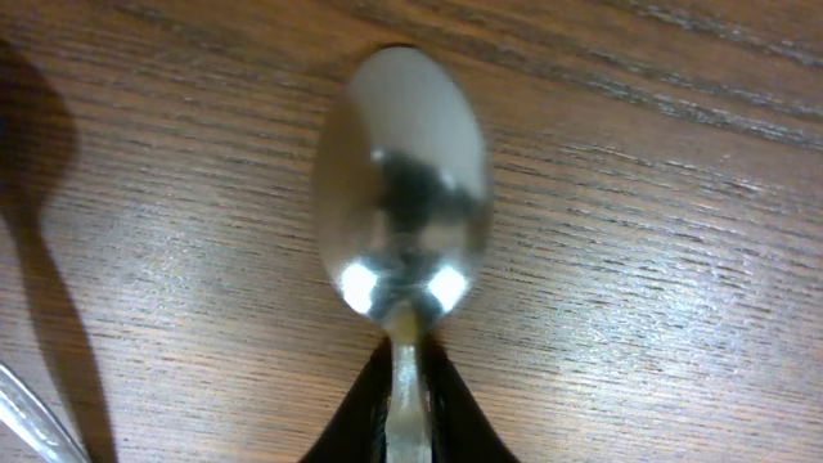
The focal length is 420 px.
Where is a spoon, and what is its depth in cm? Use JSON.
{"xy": [401, 179], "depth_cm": 7.0}
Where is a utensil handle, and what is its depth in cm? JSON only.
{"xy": [404, 364], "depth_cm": 9.1}
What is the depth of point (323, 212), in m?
0.075
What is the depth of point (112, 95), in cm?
6.6
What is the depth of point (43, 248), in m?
0.080
